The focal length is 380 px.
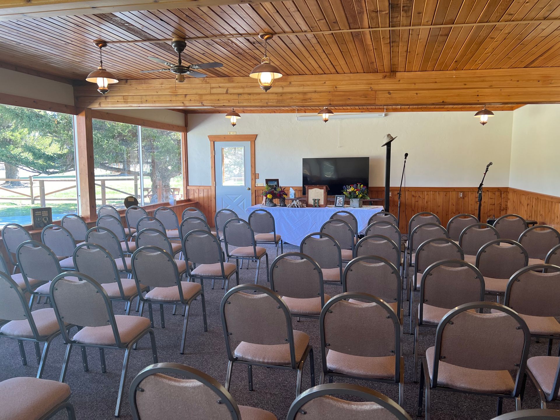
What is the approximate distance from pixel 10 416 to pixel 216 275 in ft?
8.19

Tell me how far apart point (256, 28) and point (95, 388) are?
3.83 meters

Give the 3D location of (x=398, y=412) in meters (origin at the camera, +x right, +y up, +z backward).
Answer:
(0.34, -0.58, -1.08)

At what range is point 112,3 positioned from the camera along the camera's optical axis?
2727mm

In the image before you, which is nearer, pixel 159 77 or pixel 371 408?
pixel 371 408

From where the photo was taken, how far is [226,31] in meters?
4.43

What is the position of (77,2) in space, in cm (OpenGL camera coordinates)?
(-143, 146, -268)

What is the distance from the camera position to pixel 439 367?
214 cm

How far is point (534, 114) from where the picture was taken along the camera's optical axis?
7797mm

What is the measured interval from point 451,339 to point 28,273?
367cm

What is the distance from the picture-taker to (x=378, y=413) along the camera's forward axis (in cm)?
113

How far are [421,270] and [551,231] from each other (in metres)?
1.77

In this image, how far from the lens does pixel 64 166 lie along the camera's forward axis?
7020 millimetres

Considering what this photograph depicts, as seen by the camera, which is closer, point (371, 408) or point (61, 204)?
point (371, 408)

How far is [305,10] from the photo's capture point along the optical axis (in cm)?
376

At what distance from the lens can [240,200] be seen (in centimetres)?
1059

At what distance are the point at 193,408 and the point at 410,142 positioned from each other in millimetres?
9313

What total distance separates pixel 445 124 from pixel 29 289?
9150mm

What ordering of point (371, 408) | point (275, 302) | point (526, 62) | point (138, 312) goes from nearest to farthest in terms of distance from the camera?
point (371, 408) → point (275, 302) → point (138, 312) → point (526, 62)

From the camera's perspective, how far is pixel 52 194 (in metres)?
6.86

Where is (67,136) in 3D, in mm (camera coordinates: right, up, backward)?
(-3967, 1375, -7082)

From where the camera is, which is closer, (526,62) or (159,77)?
(526,62)

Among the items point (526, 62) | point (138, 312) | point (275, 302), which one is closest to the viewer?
point (275, 302)
